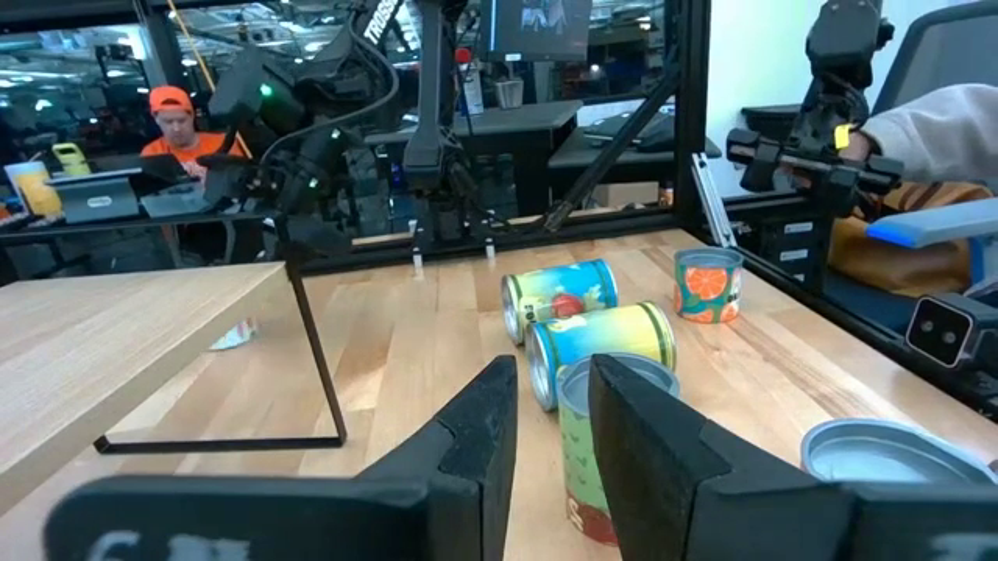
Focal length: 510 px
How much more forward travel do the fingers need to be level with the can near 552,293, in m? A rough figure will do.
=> Roughly 0.34 m ahead of the tips.
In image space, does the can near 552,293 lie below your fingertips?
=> No.
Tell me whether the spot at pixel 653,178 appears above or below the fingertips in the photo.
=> The spot at pixel 653,178 appears above the fingertips in the photo.
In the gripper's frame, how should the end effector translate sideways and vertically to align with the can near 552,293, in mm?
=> The gripper should go 34 mm right and 110 mm down.
